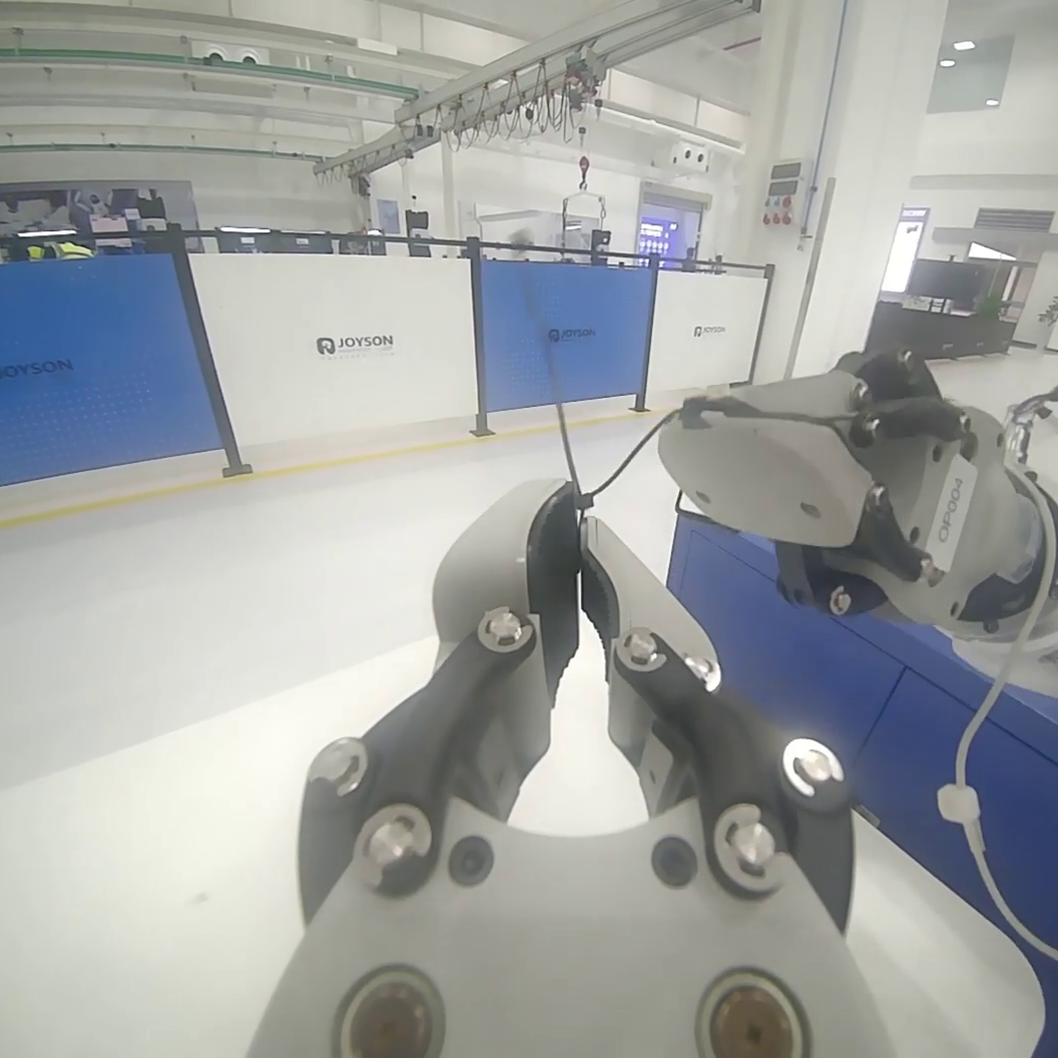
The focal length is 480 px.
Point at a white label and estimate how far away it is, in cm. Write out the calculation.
Pixel: (962, 479)
Endpoints: (935, 566), (967, 460)
Apparent size = √((967 - 935)² + (566 - 460)²) = 111 px
Actual size ≈ 4.2 cm
Depth = focal length × actual size / apparent size = 480 × 4.2 / 111 = 18.2 cm
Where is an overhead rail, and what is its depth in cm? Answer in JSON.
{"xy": [539, 86], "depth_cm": 483.9}
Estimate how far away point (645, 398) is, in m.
3.945
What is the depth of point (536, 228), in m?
5.398
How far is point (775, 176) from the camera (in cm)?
371.9
